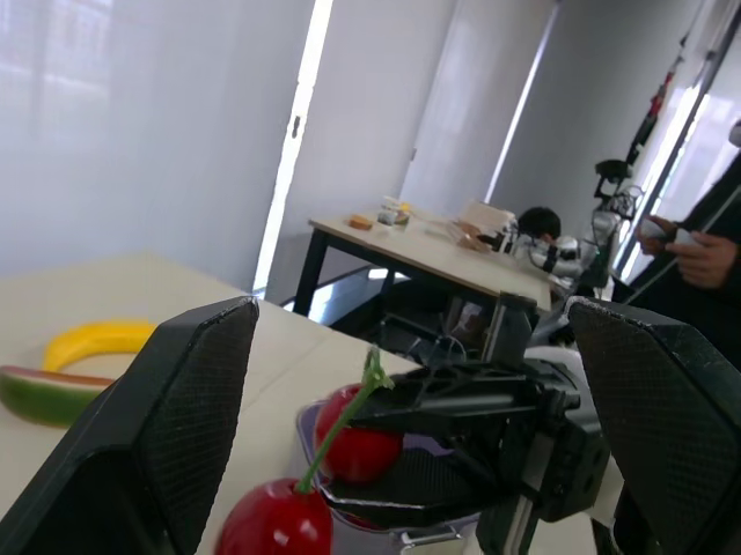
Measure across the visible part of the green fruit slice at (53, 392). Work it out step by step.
Actual span ≈ 4.3 cm
Edges: (50, 424), (56, 374)
Span in the image = sqrt((56 - 50)^2 + (424 - 374)^2) = 50 px
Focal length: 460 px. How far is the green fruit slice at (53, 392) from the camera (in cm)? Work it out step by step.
Distance from the camera = focal length * actual span / span in the image = 460 * 4.3 / 50 = 39.6 cm
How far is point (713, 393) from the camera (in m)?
0.062
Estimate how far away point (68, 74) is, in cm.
69.6
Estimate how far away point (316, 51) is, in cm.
130.7
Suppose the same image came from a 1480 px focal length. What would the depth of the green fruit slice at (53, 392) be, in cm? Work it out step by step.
Distance from the camera = focal length * actual span / span in the image = 1480 * 4.3 / 50 = 127.3 cm
